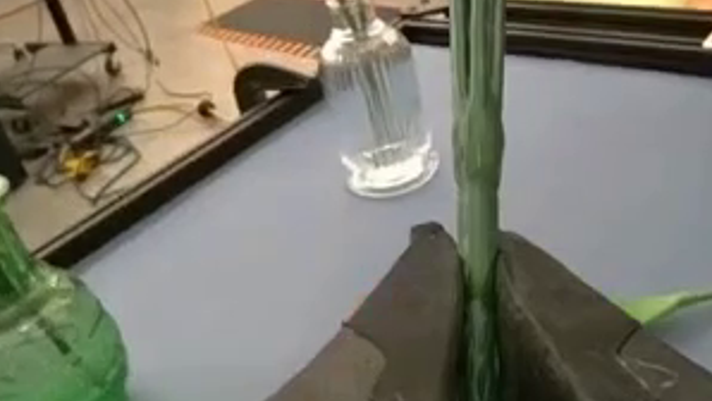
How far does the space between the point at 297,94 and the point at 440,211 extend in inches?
8.40

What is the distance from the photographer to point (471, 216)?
0.323 feet

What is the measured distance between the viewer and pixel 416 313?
7.8cm

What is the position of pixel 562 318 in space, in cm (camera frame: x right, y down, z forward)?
(2.0, 1.2, 7.6)

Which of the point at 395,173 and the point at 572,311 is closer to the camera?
the point at 572,311

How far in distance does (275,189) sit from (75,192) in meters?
2.26

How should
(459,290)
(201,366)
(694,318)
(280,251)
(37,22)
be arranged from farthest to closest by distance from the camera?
(37,22), (280,251), (201,366), (694,318), (459,290)

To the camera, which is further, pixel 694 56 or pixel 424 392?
pixel 694 56

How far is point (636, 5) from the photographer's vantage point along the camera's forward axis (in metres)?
0.62

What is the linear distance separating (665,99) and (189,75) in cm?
296.8

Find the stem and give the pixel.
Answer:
(474, 51)

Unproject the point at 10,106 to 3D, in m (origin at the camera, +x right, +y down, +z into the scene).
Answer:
(-1.406, -0.390, 3.207)

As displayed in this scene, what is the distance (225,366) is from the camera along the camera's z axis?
0.41 meters

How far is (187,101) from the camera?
307.7 cm

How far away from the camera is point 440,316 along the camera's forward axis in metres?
0.08

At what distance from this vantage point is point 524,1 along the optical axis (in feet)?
2.29

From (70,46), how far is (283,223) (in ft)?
11.29

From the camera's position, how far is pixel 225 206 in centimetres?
55.1
